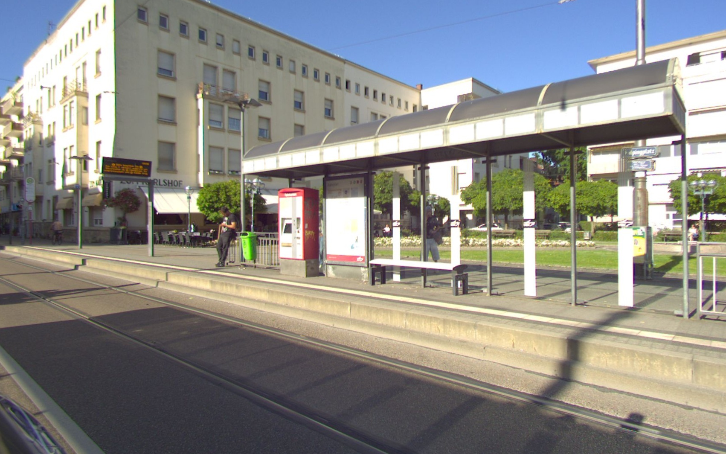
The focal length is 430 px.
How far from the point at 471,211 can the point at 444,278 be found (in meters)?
43.4

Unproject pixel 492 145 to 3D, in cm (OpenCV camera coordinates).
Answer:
(210, -129, 682)

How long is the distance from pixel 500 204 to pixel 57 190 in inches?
1527

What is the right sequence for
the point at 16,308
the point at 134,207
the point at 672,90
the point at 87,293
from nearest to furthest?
the point at 672,90
the point at 16,308
the point at 87,293
the point at 134,207

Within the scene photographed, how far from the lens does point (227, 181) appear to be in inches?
1354

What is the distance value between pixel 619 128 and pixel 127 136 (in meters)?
31.4

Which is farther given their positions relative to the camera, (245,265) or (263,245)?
(245,265)

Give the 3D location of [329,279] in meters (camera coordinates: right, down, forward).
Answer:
(-0.70, 1.07, 9.05)

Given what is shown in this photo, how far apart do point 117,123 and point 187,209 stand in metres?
7.23

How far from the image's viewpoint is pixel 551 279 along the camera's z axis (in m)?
9.38

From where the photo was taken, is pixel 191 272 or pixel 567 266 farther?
pixel 567 266

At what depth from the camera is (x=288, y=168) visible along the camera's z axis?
8.67 m

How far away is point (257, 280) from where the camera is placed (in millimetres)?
8509

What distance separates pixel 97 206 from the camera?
30526mm

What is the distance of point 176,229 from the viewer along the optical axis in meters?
32.1

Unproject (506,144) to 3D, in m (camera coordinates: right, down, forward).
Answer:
(2.30, -1.28, 6.72)

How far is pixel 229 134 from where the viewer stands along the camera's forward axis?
113 ft

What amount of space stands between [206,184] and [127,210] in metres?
5.93

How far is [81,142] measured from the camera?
106 ft

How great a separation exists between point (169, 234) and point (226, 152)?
29.5ft

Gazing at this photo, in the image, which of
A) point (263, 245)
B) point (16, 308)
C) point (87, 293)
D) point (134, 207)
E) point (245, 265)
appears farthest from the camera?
point (134, 207)

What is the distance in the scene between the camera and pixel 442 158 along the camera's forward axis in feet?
24.4

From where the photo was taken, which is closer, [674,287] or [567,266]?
[674,287]
